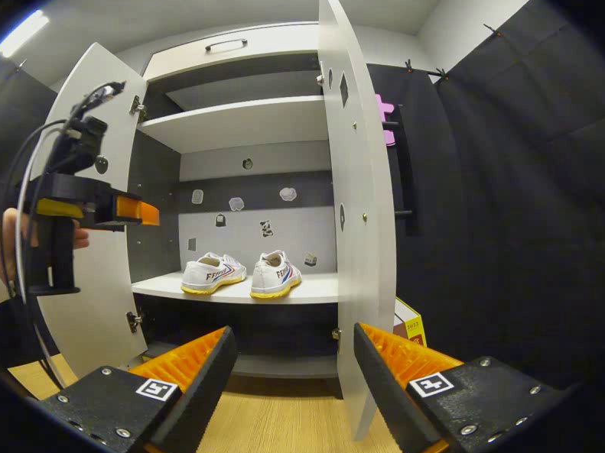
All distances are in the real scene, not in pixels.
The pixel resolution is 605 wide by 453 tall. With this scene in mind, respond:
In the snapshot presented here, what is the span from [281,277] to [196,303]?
1.540ft

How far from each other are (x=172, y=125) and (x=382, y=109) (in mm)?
845

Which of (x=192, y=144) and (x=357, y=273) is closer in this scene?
(x=357, y=273)

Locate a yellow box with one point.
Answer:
(410, 318)

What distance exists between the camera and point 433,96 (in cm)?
90.5

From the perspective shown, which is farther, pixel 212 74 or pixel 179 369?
pixel 212 74

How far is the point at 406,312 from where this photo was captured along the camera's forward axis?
526 mm

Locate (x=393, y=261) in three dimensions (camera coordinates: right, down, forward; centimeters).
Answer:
(7.4, 3.3, 18.7)

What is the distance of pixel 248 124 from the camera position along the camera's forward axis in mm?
581

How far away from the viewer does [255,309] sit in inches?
28.76

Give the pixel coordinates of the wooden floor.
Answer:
[274,437]

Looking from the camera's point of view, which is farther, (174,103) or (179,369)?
(174,103)

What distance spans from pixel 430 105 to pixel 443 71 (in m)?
0.319

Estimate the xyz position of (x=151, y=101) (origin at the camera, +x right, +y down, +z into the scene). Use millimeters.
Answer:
(-426, -400, 508)

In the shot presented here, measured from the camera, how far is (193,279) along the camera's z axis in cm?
45.8

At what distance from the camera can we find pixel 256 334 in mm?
635

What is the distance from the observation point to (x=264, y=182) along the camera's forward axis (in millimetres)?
754

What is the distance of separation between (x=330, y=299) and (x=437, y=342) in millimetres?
778

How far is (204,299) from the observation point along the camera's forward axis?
0.476 meters
